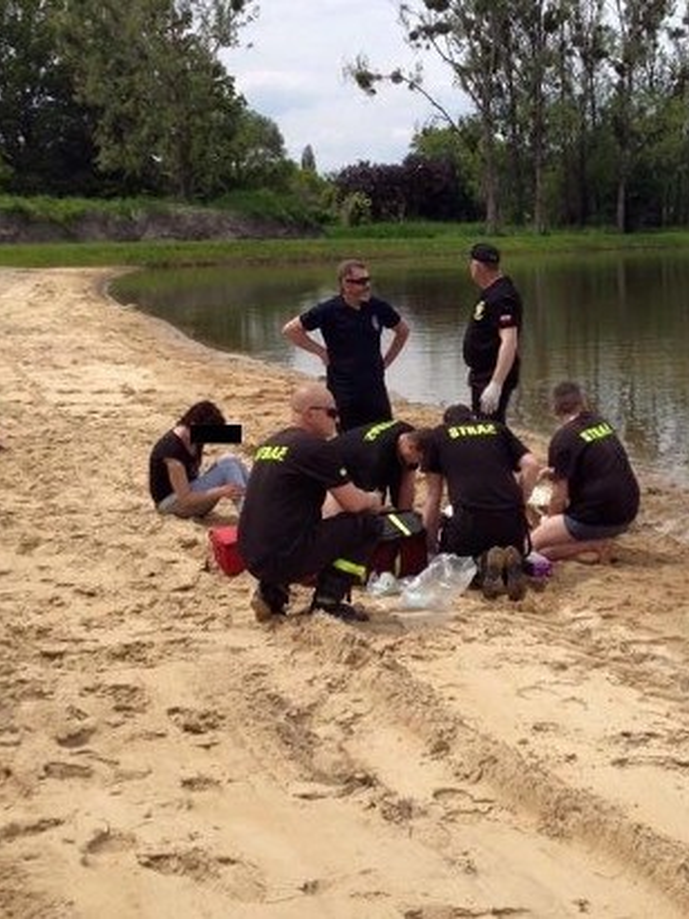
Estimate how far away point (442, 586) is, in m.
5.906
